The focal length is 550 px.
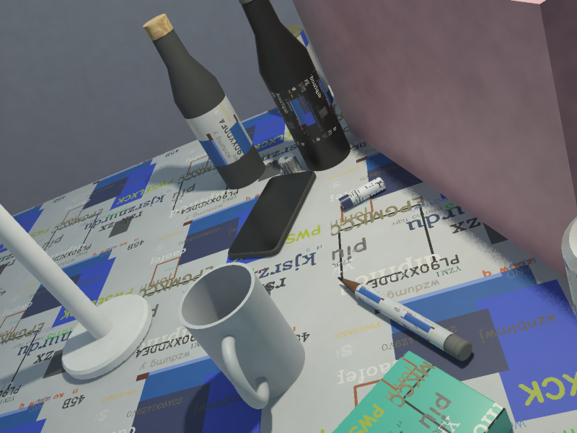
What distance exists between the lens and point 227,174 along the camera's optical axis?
724 millimetres

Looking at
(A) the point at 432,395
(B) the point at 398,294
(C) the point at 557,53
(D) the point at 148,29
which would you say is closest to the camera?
(C) the point at 557,53

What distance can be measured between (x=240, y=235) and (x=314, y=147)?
5.45 inches

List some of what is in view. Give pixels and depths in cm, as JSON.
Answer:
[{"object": "gear", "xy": [289, 164], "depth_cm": 69.2}, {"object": "mug", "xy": [243, 332], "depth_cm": 40.3}, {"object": "marker", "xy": [411, 320], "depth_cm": 42.4}, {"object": "phone", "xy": [272, 216], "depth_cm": 63.3}]

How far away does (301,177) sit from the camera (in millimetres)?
672

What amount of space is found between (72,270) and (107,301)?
16.1 cm

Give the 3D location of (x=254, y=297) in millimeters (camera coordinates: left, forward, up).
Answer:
(25, 406, -60)

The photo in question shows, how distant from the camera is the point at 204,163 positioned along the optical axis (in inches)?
33.36

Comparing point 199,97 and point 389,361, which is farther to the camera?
point 199,97

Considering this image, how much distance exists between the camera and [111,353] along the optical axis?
558 mm

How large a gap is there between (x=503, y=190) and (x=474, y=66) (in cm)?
11.0

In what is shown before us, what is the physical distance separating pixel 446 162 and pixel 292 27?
1.225ft

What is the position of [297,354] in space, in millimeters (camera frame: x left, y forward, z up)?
(-7, 448, -113)

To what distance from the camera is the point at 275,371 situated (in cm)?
43.0

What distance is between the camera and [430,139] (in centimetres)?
49.1

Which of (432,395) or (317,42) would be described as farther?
(317,42)

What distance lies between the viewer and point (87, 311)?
56.8 centimetres

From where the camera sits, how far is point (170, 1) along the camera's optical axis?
8.895 ft
